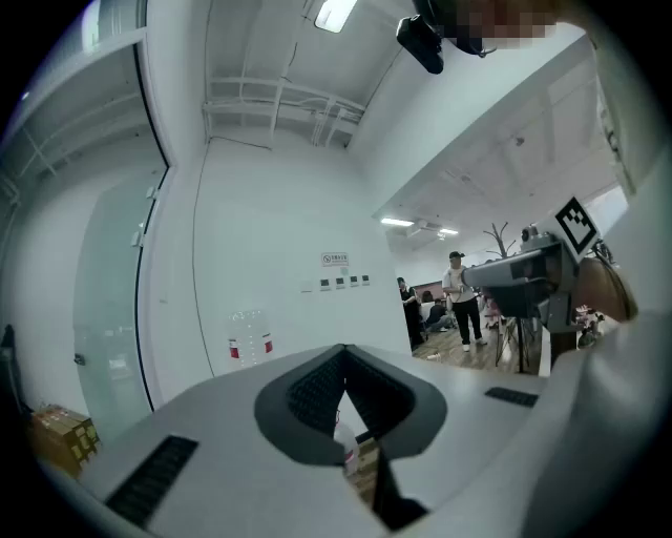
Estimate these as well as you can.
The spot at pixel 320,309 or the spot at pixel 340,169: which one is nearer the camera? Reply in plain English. Should be the spot at pixel 320,309.
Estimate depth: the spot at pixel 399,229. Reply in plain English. The camera is 4.9 m from the spot at pixel 399,229.
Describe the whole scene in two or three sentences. A wide-angle camera looks past a dark-tipped gripper into a bright room with white walls and exposed ceiling beams. A glass partition and a cardboard box are on the left, and a sign is mounted above a row of switches on the wall ahead. On the right, a device with a black-and-white square marker is visible, with several people in an open area behind it.
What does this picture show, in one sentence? It shows a fisheye view from a gripper in a white-walled indoor space, with a glass partition to the left and people in the background to the right.
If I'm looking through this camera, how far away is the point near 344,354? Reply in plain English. It's 0.1 m away.
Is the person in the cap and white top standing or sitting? The person is standing.
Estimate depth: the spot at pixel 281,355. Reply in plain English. I'd estimate 1.0 m.
